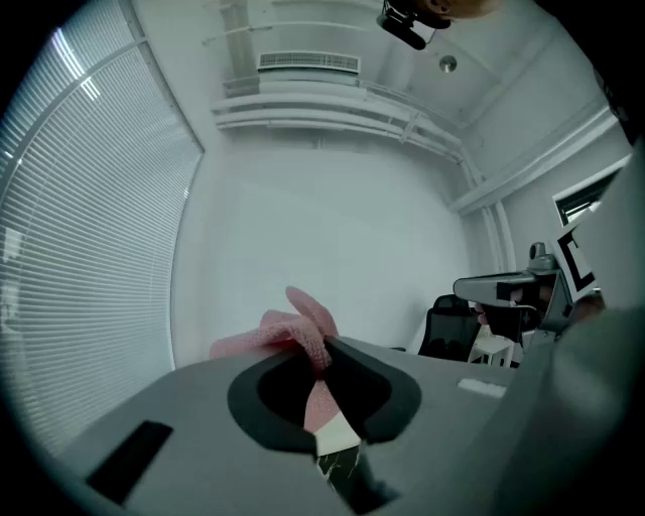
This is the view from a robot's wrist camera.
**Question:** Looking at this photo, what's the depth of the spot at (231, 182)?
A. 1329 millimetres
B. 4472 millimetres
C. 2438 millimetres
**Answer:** A

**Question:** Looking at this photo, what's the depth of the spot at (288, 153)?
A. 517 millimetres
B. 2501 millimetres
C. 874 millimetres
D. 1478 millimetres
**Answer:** D

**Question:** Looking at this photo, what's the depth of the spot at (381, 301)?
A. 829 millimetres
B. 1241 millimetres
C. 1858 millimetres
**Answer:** B

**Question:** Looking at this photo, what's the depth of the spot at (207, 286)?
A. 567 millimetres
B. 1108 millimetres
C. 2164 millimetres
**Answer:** B

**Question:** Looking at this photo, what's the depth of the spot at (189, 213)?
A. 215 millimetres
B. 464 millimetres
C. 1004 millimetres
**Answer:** C

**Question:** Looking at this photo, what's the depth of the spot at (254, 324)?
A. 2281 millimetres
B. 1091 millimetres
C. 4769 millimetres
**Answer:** B

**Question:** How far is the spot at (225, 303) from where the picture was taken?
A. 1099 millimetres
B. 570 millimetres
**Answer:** A

